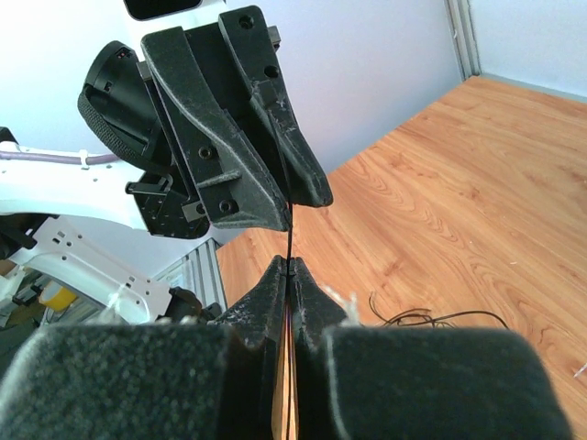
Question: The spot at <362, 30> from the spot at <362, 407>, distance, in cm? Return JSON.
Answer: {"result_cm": 80.6}

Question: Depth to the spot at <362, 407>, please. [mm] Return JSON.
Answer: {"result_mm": 29}

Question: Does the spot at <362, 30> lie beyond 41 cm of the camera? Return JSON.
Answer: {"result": true}

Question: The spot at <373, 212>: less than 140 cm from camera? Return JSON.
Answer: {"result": true}

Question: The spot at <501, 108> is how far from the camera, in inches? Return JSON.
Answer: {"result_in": 26.6}

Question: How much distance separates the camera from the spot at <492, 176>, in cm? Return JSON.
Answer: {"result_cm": 57.4}

